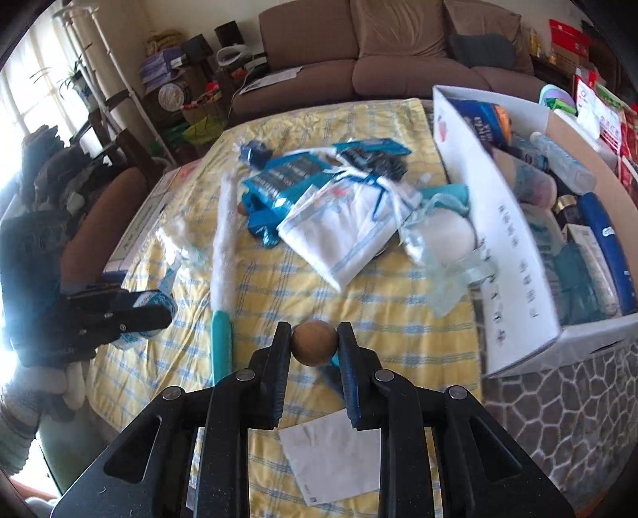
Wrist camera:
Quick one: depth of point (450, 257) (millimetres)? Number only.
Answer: 214
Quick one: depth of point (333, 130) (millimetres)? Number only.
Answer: 447
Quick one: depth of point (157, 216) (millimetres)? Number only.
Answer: 547
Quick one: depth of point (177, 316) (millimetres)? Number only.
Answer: 279
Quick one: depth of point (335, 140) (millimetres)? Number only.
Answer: 423
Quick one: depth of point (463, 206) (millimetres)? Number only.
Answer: 232
